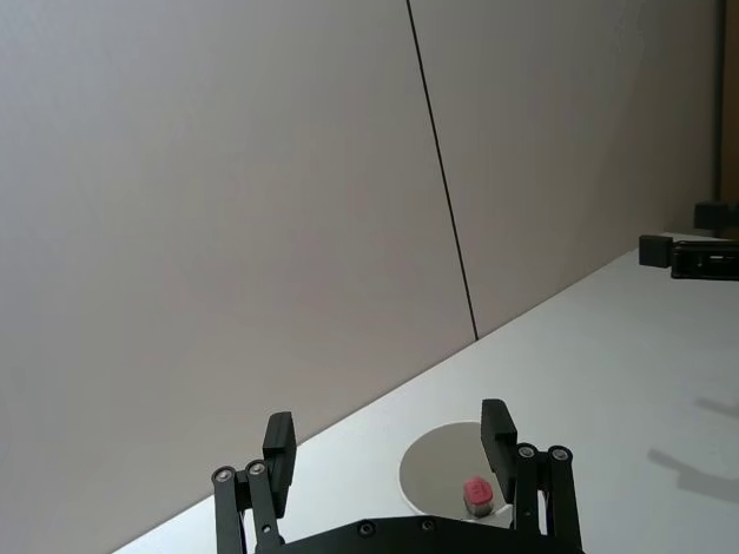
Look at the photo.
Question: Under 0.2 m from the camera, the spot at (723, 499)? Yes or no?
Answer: No.

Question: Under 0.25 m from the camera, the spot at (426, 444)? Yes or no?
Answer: No.

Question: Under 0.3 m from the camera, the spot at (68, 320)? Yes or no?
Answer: No.

